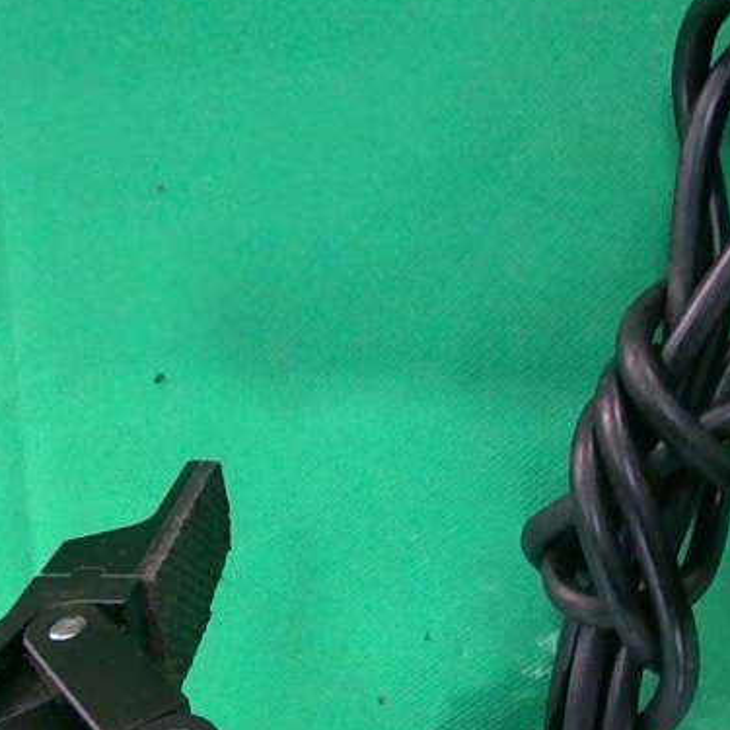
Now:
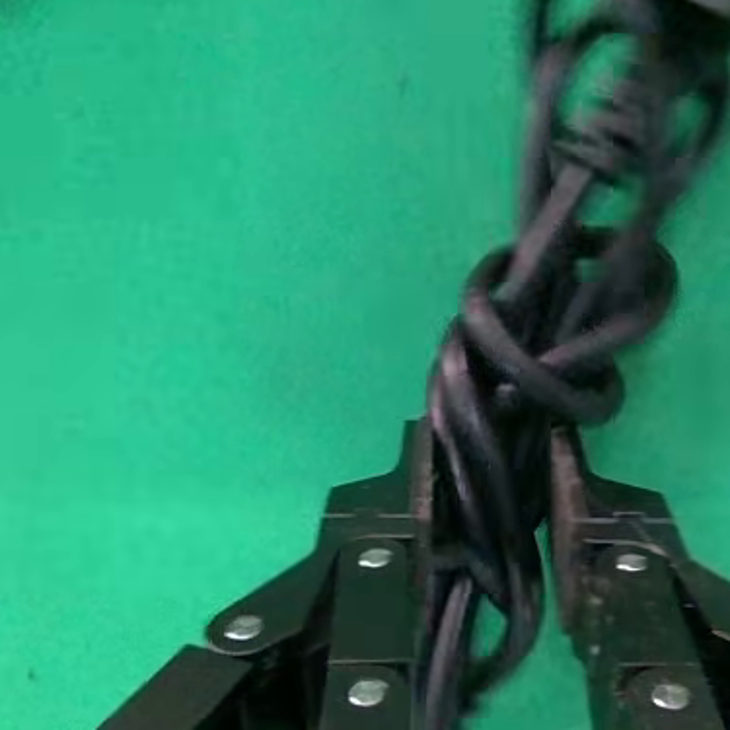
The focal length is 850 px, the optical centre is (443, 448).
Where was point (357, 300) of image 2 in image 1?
[593, 172]
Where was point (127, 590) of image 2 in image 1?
[321, 493]
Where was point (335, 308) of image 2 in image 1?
[567, 182]
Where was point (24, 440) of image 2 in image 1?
[209, 330]
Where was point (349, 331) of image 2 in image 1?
[582, 209]
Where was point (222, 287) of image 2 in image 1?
[435, 156]
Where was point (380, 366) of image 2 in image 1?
[617, 250]
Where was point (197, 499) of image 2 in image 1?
[400, 397]
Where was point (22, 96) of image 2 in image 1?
out of view
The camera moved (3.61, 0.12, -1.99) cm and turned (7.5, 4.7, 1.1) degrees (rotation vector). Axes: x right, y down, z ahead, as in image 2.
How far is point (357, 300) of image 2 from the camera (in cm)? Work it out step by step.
In image 1: (593, 172)
Lens distortion: small
With the camera's turn undone = (593, 172) rotated by (-7.5, -4.7, -1.1) degrees = (514, 291)
Parallax in x = 514 - 357 = 157 px
Pixels from centre = 514 - 443 = 71 px
Depth = (focal length * move right - pixels from centre * move ahead) / parallax = (850 * 3.61 - 71 * (-1.99)) / 157 = (3068.5 - (-141.29)) / 157 = 3209.79 / 157 = 20.4 cm
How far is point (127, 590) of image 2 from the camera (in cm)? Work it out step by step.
In image 1: (321, 493)
Lens distortion: small
With the camera's turn undone = (321, 493) rotated by (-7.5, -4.7, -1.1) degrees = (248, 611)
Parallax in x = 248 - 127 = 121 px
Pixels from centre = 248 - 443 = -195 px
Depth = (focal length * move right - pixels from centre * move ahead) / parallax = (850 * 3.61 - (-195) * (-1.99)) / 121 = (3068.5 - 388.05) / 121 = 2680.45 / 121 = 22.2 cm
